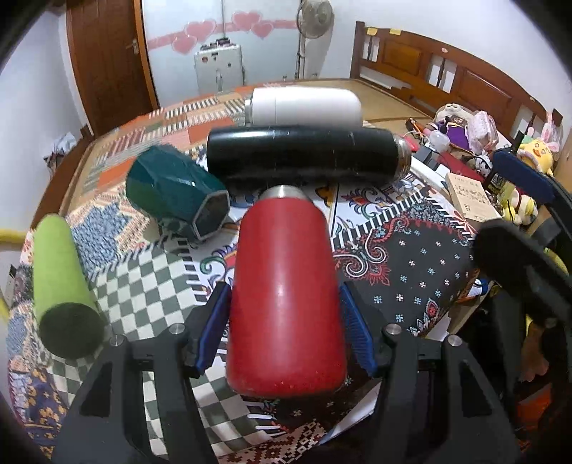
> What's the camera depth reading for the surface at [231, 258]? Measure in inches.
6.9
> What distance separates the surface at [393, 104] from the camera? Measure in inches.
40.8
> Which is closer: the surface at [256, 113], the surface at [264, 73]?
surface at [256, 113]
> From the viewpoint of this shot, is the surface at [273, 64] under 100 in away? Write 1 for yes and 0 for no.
1
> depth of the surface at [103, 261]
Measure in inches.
6.8
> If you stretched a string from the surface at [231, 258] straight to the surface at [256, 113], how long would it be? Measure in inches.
6.2
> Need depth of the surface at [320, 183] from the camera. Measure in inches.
9.3
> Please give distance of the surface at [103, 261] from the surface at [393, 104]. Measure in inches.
56.2
